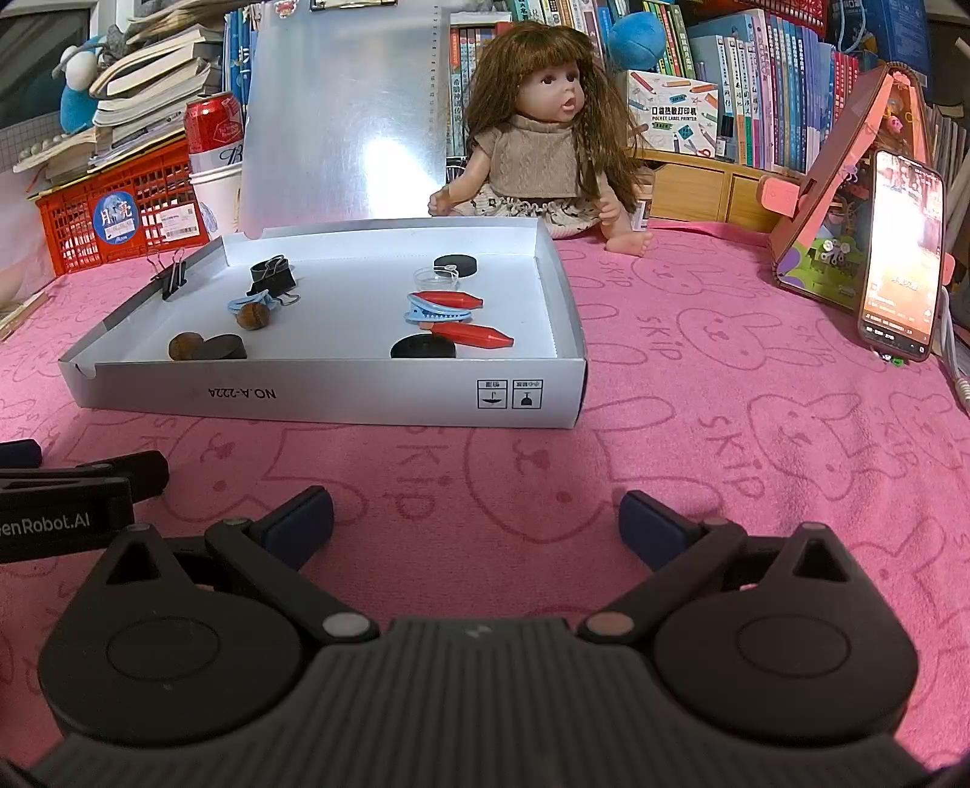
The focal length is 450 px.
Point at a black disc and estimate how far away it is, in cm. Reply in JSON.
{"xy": [419, 346], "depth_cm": 23.7}
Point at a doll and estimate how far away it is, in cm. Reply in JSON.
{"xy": [550, 130], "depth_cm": 37.6}
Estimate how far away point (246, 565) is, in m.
0.069
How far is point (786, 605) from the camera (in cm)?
5.2
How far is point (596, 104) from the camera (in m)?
0.369
